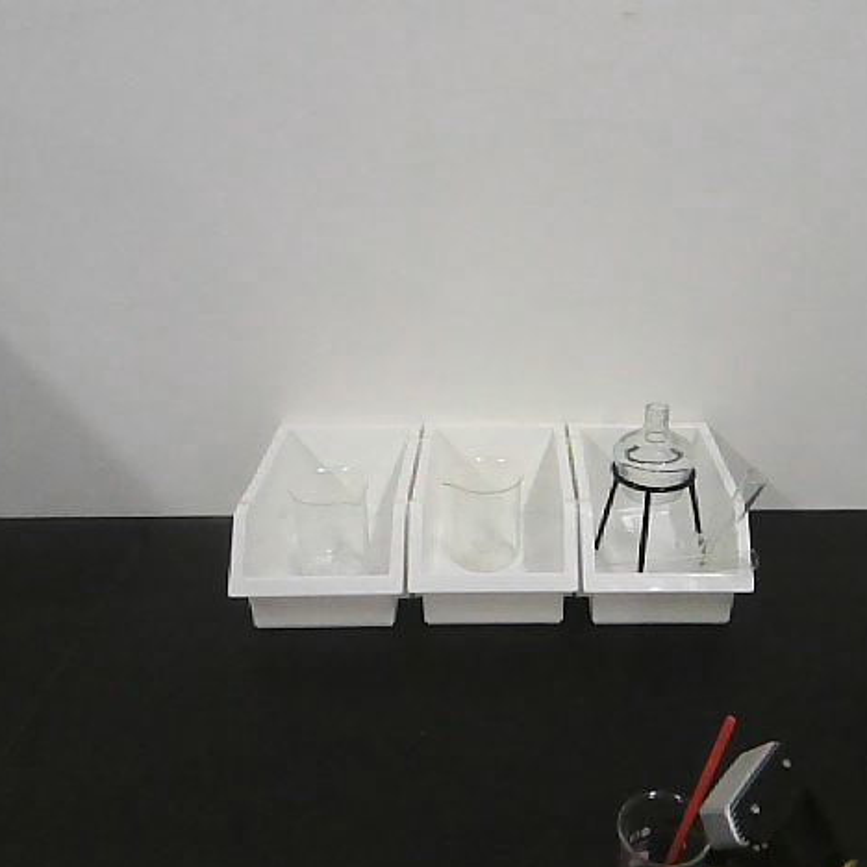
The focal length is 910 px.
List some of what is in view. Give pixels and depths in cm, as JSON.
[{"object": "black wire tripod stand", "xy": [645, 490], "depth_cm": 86.0}, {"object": "clear glass funnel", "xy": [727, 490], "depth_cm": 88.8}, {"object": "glass flask on tripod", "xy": [653, 465], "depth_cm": 88.5}]
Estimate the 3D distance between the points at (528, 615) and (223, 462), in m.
0.40
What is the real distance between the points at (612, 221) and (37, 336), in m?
0.61
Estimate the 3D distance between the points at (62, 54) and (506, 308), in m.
0.48
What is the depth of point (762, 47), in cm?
85.9
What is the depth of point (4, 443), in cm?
100.0
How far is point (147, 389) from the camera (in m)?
0.99
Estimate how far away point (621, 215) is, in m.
0.91
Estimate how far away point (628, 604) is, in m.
0.84
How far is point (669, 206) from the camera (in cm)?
91.1
